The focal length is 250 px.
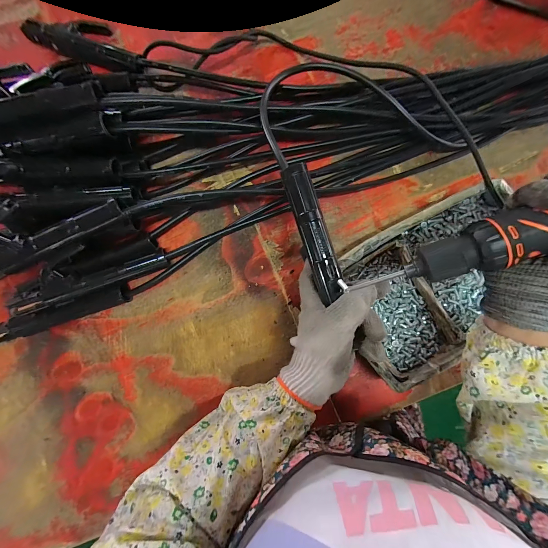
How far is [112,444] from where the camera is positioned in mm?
346

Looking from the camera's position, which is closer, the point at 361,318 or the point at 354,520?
the point at 354,520

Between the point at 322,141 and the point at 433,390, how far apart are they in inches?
15.49

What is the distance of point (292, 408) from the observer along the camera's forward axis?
25.0 cm

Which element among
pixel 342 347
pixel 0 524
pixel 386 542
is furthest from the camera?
pixel 0 524

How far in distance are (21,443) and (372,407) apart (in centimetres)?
48.6

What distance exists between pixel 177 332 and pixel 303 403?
0.670ft

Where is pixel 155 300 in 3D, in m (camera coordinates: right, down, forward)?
(-0.170, 0.038, 0.365)

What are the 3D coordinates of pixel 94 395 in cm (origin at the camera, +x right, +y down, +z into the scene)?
(-25.1, 17.0, 35.5)

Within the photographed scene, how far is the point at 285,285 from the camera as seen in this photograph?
367 millimetres

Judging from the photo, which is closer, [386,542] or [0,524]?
[386,542]

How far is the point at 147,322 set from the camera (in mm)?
363

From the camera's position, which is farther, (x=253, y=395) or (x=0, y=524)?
(x=0, y=524)

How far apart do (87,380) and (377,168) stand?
1.713ft

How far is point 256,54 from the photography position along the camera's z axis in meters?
0.398

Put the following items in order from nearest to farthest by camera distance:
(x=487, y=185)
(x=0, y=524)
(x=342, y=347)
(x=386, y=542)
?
(x=386, y=542), (x=342, y=347), (x=487, y=185), (x=0, y=524)

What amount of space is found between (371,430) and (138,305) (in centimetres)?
33.1

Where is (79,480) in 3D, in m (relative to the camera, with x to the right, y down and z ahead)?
(-0.262, 0.278, 0.341)

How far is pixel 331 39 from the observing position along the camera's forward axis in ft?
1.321

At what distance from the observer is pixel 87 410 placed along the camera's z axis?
1.156ft

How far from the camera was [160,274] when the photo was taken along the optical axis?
366 mm

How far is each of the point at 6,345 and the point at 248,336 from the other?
346mm

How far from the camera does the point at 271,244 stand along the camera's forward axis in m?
0.375
